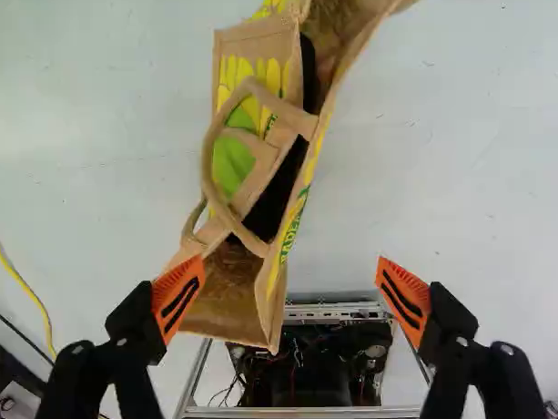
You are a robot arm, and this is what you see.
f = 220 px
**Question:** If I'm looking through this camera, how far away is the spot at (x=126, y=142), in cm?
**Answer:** around 50.4 centimeters

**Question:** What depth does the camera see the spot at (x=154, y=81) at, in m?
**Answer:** around 0.444 meters

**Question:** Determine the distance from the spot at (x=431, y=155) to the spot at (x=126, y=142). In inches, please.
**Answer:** around 26.7 inches

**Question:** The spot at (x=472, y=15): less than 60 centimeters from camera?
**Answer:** yes

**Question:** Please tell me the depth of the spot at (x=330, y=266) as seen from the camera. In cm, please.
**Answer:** around 62.7 centimeters

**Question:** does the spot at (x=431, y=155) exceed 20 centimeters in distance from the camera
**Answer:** yes

